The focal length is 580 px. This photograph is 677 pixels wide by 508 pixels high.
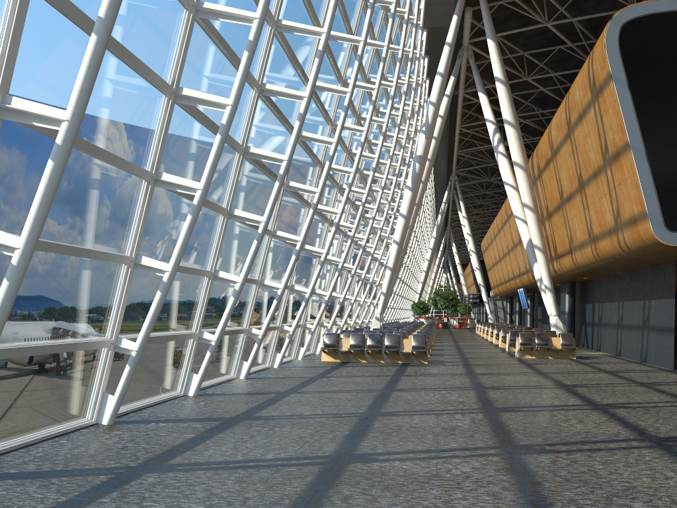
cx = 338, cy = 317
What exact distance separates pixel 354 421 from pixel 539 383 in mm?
6271

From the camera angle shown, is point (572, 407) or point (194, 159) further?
point (572, 407)

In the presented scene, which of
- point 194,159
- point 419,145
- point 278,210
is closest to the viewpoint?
point 194,159

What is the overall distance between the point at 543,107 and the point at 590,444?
4450cm

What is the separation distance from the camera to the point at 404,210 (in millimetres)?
24208

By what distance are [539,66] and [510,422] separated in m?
32.1

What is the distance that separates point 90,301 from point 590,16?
28.9 meters

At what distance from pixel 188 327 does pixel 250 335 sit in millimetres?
3005

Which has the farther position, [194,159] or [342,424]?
[194,159]

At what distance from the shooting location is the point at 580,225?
1845 centimetres

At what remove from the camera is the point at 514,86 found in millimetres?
40554

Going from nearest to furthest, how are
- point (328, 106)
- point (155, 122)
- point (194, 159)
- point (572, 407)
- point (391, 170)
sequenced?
point (155, 122), point (194, 159), point (572, 407), point (328, 106), point (391, 170)

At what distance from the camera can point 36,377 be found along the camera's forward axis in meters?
6.46

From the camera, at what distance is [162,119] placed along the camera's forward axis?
7541 mm

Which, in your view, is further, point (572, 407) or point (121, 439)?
point (572, 407)

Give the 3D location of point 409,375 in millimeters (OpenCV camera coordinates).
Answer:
(1722, 1406, 14123)

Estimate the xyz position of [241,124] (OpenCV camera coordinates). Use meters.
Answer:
(-1.66, -3.31, 9.98)

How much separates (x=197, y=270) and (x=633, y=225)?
1043 centimetres

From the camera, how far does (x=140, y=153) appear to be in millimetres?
7276

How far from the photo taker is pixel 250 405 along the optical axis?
941 cm

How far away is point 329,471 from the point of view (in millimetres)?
5527

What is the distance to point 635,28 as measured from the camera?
13.5m

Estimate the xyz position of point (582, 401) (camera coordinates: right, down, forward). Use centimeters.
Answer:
(423, 147, 1012)
